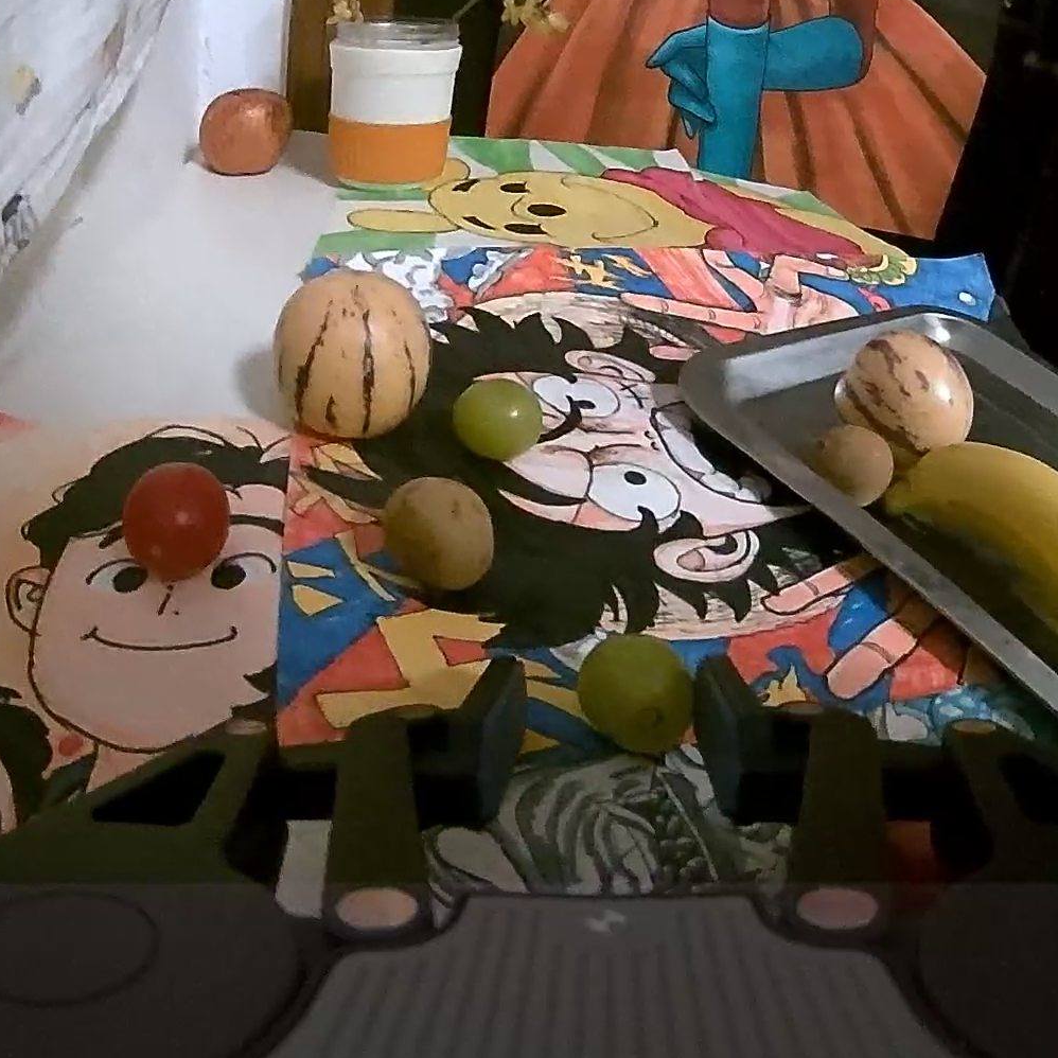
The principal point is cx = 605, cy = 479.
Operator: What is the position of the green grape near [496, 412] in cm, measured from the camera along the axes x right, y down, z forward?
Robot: -3.4, -2.4, 23.7
